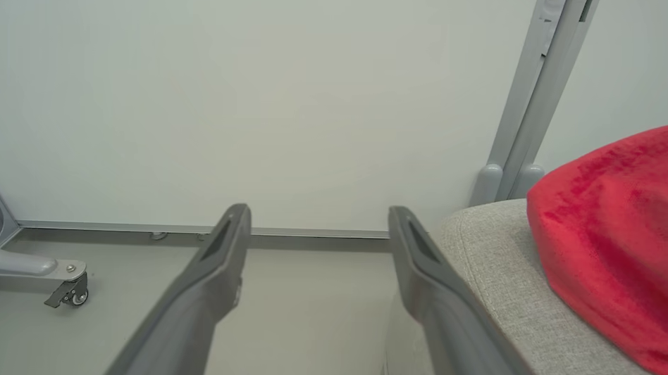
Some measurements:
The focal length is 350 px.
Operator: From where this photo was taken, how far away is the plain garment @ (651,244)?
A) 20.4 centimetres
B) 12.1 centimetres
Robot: A
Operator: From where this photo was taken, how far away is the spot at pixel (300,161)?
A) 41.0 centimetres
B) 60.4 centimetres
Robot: B
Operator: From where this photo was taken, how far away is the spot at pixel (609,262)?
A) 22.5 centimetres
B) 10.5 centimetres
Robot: A
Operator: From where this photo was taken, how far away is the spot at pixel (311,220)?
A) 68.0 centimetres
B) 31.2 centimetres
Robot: A
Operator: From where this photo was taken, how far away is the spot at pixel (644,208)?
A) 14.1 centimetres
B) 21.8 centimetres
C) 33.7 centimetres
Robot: B
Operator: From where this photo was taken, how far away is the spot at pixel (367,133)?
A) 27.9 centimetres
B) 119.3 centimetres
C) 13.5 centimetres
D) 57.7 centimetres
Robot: D
